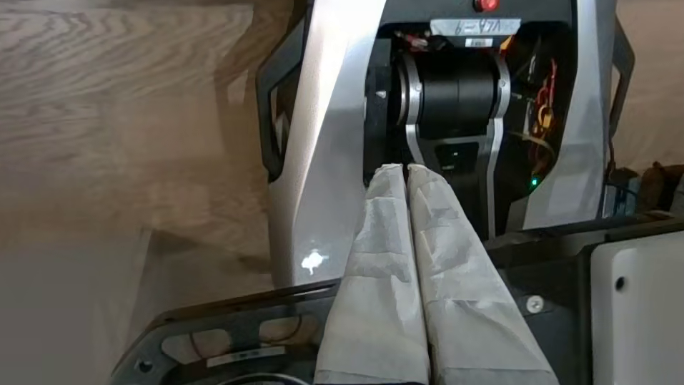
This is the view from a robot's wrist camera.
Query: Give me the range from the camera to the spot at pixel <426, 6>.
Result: Estimated at 581 mm.
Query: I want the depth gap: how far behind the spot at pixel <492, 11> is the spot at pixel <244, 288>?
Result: 382 mm behind.
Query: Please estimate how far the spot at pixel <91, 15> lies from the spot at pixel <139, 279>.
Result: approx 406 mm
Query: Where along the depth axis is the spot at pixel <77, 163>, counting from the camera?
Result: The spot at pixel <77, 163> sits about 802 mm away.
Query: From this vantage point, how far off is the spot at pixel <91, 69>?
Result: About 746 mm.
